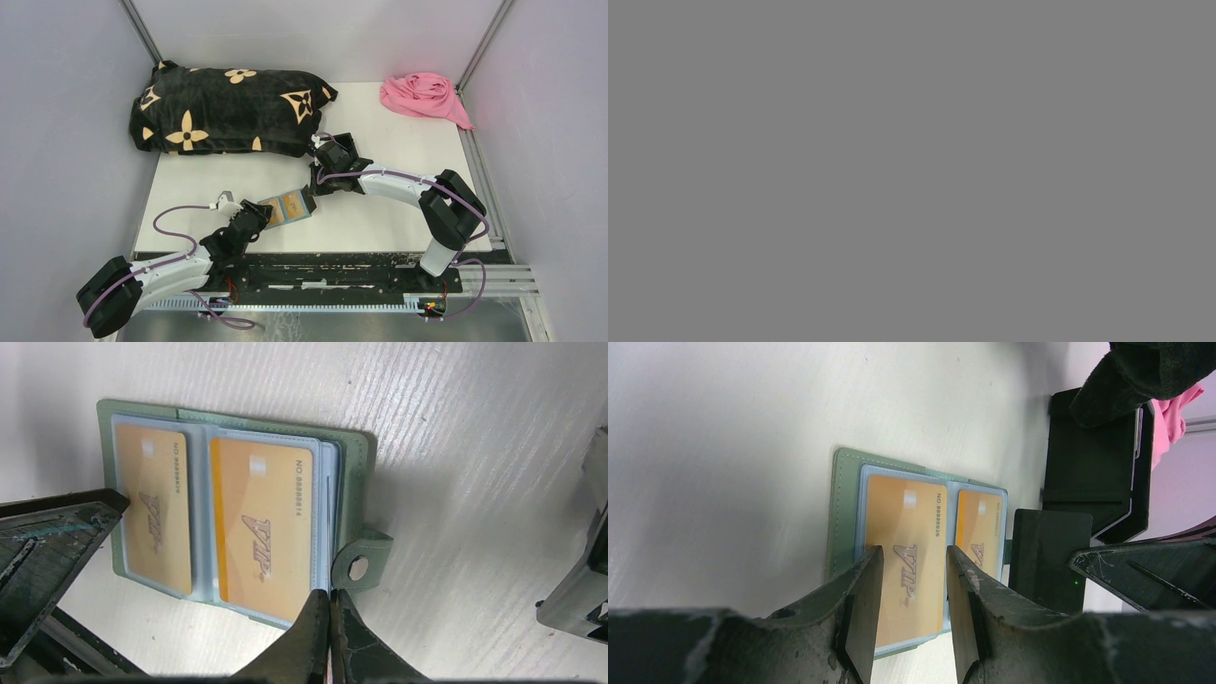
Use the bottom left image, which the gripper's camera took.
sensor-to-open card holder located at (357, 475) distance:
19.1 cm.
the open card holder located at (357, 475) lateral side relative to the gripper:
Right.
